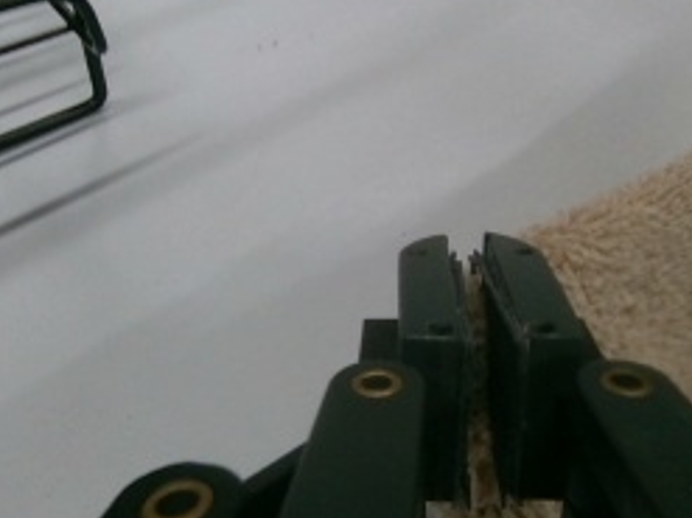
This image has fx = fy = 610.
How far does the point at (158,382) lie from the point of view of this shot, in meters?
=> Somewhere near 0.156 m.
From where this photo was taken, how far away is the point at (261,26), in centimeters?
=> That's 23.0 cm.
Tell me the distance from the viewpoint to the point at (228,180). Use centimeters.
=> Its depth is about 19.1 cm.
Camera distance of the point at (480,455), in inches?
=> About 3.5 in from the camera.
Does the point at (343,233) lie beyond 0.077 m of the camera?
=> Yes
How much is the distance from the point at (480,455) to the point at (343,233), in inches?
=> About 4.1 in apart.
